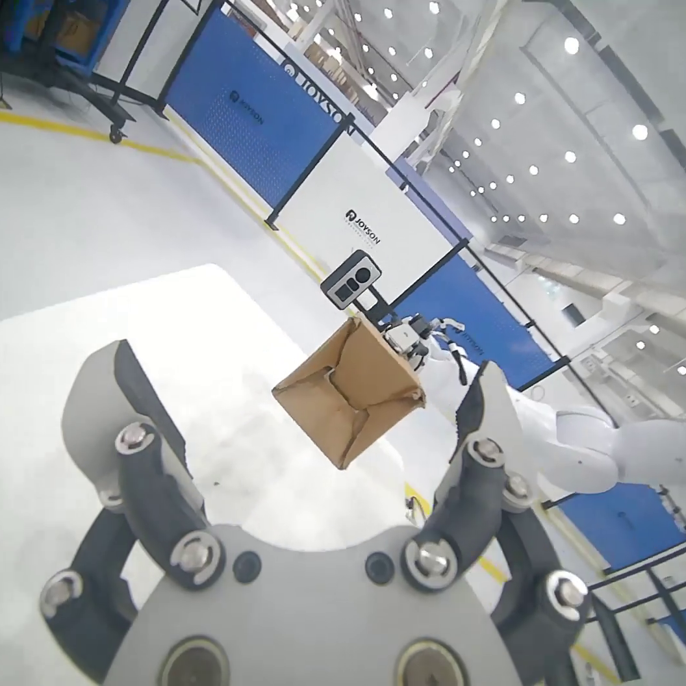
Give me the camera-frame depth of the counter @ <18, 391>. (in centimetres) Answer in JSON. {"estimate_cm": 25.3}
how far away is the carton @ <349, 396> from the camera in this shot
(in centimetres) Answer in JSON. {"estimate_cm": 23.7}
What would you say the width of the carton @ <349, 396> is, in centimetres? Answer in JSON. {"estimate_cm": 8.7}
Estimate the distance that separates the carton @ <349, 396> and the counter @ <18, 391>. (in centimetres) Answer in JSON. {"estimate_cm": 28.1}
